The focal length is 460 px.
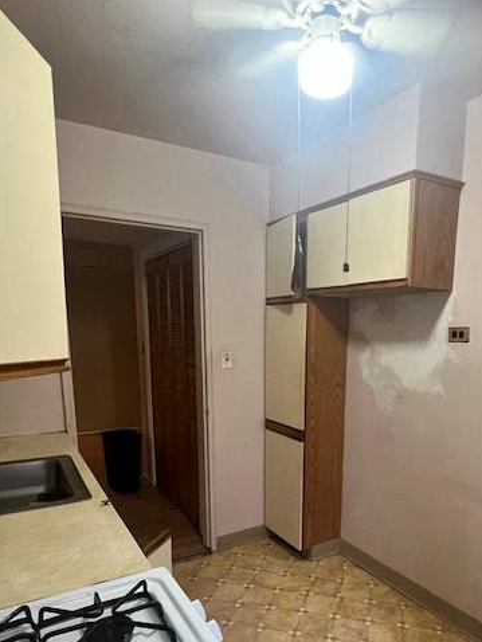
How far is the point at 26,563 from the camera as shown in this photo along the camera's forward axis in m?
1.07

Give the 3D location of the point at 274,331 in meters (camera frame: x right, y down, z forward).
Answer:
(0.22, 0.09, 2.84)

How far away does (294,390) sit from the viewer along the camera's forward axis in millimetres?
2629

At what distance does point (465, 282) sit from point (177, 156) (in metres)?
1.65

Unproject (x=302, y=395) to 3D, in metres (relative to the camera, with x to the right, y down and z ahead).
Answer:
(0.36, 0.44, 2.56)

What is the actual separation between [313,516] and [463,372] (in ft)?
4.14

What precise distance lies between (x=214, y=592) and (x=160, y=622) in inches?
68.3

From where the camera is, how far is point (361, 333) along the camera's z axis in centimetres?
258

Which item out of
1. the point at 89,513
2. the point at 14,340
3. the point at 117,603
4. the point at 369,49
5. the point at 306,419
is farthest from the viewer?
the point at 306,419

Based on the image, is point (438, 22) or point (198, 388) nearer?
point (438, 22)

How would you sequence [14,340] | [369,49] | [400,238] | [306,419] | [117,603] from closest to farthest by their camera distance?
1. [117,603]
2. [14,340]
3. [369,49]
4. [400,238]
5. [306,419]

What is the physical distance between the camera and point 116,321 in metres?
5.74

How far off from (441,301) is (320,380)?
80cm

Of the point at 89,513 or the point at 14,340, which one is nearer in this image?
the point at 14,340

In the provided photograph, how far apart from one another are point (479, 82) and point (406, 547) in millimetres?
2121

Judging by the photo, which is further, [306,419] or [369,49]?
[306,419]

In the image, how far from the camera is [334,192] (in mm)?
2407

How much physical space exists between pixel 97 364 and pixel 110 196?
3.38m

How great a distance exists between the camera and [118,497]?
12.5ft

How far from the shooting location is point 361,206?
86.3 inches

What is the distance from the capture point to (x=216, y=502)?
2.78 metres

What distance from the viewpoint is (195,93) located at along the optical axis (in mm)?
2144

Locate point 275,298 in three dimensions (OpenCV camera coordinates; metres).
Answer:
(0.22, -0.10, 2.83)
